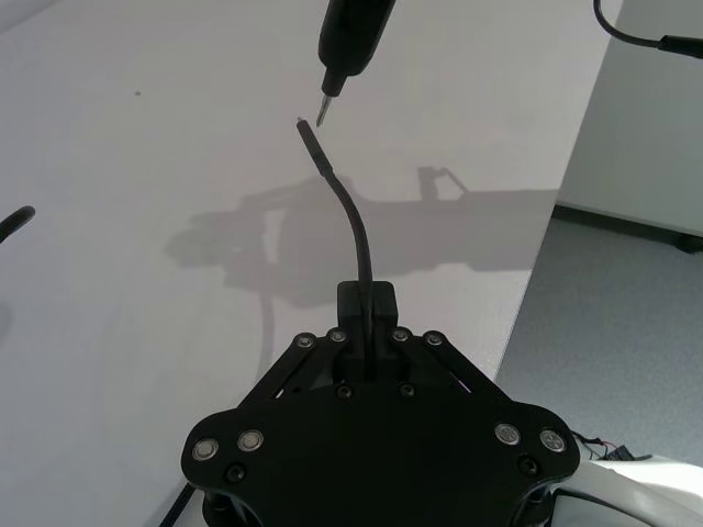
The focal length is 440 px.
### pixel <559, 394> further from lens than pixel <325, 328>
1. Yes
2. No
1. Yes

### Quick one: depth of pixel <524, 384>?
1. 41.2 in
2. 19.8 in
1. 41.2 in

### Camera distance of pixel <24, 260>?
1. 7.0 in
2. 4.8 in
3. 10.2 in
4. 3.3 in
3. 10.2 in

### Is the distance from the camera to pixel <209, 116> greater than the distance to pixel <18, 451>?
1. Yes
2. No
1. Yes

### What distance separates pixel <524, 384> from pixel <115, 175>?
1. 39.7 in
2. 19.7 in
1. 39.7 in

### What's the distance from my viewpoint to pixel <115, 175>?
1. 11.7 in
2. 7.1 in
1. 11.7 in

